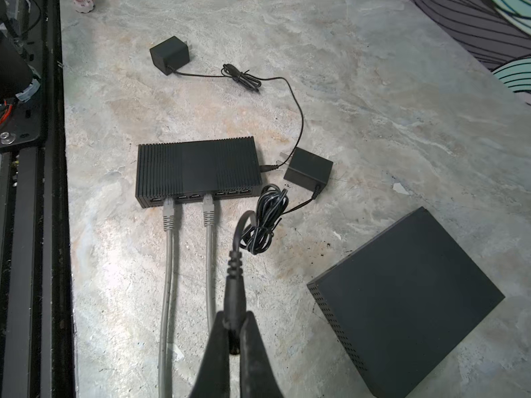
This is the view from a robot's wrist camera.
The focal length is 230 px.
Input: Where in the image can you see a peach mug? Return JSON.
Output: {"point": null}
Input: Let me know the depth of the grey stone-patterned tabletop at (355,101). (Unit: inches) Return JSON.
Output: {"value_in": 14.1}
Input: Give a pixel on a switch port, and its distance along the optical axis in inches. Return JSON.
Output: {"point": [231, 193], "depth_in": 10.5}
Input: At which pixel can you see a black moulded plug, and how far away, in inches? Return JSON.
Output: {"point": [233, 288], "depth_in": 3.3}
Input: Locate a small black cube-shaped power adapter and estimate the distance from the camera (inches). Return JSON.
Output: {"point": [308, 171], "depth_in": 10.5}
